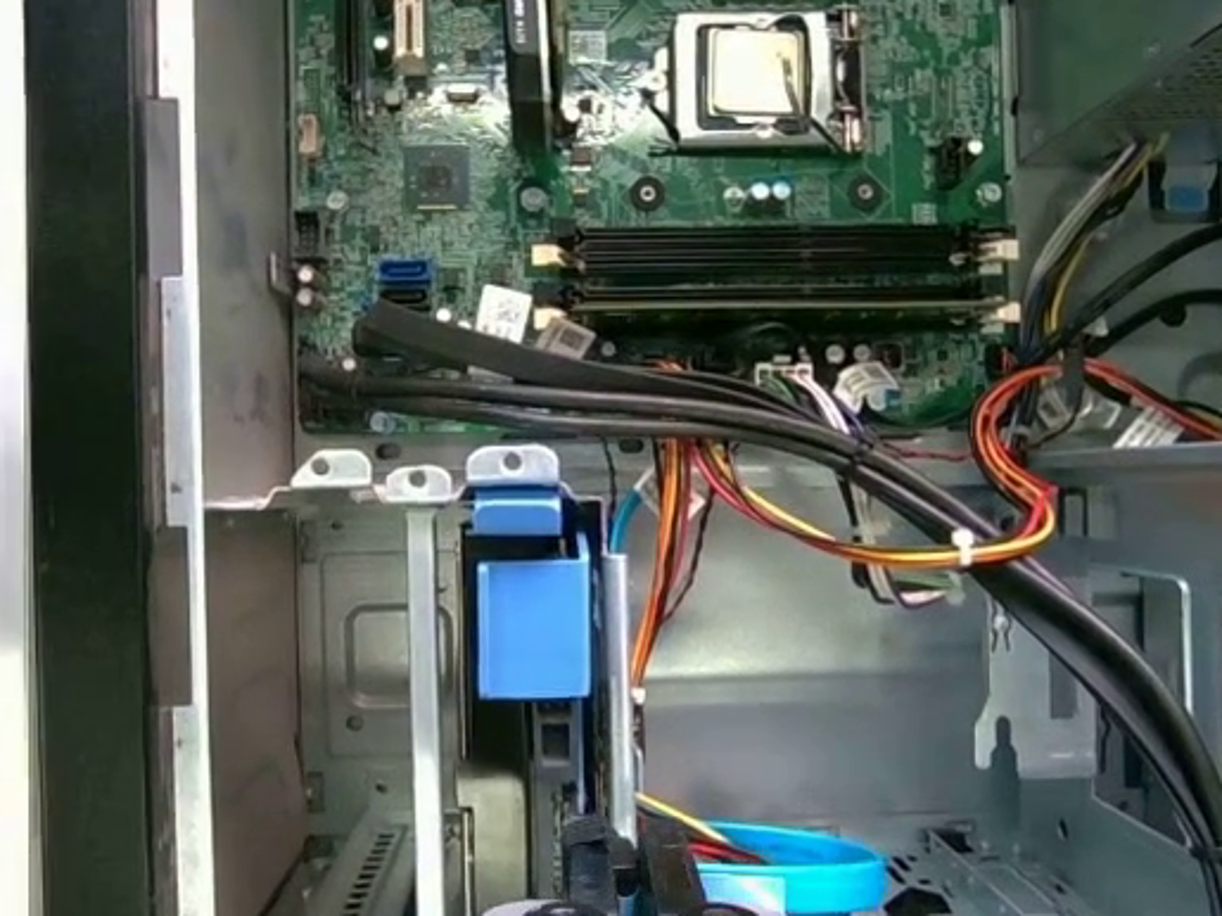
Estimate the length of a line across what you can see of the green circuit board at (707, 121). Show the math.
Actual size ≈ 24.5 cm
Edges: (293, 134), (1002, 112)
Apparent size = √((1002 − 293)² + (134 − 112)²) = 709 px
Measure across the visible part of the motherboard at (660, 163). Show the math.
Actual size ≈ 24.6 cm
Edges: (293, 163), (1004, 163)
Apparent size = 1004 − 293 = 711 px
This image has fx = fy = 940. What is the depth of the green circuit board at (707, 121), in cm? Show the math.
Depth = focal length × actual size / apparent size = 940 × 24.5 / 709 = 32.5 cm
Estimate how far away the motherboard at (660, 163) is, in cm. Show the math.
Depth = focal length × actual size / apparent size = 940 × 24.6 / 711 = 32.5 cm
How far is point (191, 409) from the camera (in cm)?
16.7
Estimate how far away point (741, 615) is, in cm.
33.8
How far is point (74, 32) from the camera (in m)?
0.159
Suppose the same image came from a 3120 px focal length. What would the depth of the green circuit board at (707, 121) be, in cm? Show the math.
Depth = focal length × actual size / apparent size = 3120 × 24.5 / 709 = 107.8 cm
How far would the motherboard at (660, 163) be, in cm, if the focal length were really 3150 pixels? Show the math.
Depth = focal length × actual size / apparent size = 3150 × 24.6 / 711 = 109.0 cm
